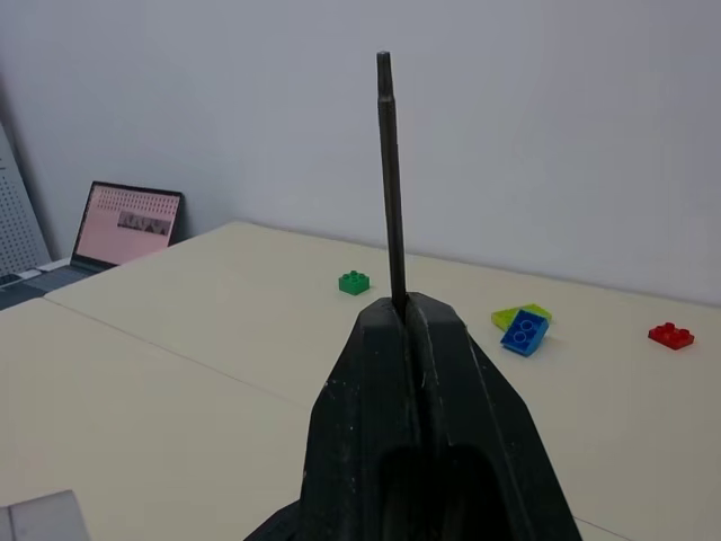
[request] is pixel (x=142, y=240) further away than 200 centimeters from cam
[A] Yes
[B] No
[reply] B
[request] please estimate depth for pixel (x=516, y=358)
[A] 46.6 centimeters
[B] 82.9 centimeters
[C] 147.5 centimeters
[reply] A
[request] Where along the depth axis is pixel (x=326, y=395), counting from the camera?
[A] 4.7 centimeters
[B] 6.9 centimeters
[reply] B
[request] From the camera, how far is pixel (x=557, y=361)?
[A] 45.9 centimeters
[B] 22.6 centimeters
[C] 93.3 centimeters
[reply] A
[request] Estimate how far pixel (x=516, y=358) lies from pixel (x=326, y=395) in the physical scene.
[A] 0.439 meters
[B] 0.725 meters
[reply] A
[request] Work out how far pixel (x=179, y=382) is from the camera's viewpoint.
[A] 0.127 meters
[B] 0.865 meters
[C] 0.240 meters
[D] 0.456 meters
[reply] D
